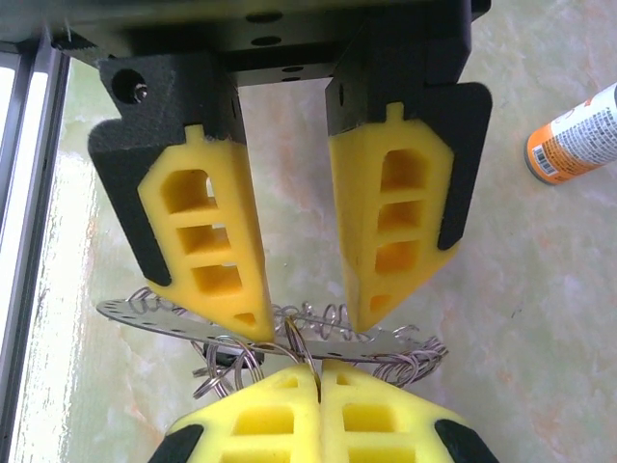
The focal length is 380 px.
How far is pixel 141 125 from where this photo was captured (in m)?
0.071

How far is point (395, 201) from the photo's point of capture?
0.277 ft

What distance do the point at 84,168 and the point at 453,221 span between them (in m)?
0.235

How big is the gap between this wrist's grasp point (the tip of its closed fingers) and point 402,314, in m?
0.191

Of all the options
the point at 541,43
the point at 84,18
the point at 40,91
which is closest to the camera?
the point at 84,18

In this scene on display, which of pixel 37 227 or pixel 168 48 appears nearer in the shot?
pixel 168 48

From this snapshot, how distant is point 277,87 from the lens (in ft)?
0.944

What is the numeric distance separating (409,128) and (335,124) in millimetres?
40

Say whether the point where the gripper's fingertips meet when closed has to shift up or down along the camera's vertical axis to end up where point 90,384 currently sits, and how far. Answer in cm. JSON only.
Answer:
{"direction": "down", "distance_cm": 5.0}

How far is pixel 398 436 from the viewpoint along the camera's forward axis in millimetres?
59

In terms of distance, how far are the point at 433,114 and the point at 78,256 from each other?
0.225 meters

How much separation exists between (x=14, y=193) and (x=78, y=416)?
0.447ft

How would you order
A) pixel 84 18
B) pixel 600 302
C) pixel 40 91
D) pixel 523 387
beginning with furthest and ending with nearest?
pixel 600 302, pixel 523 387, pixel 40 91, pixel 84 18

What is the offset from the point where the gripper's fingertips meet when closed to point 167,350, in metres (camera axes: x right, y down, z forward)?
(-0.088, 0.035, 0.132)

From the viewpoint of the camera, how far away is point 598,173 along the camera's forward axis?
36.1 centimetres

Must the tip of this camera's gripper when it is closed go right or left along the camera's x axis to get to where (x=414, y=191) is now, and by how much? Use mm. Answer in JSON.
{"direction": "right", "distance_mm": 21}

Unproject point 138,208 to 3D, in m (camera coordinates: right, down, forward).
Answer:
(-0.036, -0.005, 0.078)

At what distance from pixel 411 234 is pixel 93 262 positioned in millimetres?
207

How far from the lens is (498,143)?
33.5cm

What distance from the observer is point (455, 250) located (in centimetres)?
9.4

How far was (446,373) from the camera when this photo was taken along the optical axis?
0.883ft

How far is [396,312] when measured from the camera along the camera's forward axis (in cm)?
27.0

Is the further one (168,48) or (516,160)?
(516,160)

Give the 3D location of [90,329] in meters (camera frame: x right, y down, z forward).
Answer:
(-0.129, 0.057, 0.217)

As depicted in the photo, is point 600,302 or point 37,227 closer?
point 37,227

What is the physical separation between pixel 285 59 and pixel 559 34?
17.21 inches

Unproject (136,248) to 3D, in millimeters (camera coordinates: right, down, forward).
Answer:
(-39, 4, 83)
